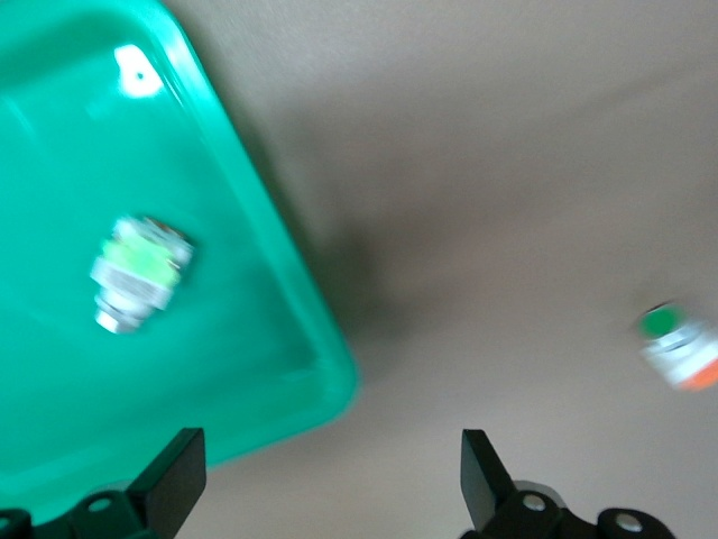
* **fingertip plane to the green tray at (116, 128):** 7 centimeters.
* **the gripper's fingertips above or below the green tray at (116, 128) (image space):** Below.
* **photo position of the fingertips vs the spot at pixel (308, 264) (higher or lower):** Lower.
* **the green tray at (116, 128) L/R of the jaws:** Left.
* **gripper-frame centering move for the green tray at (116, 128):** 12 centimeters to the left; 13 centimeters up.
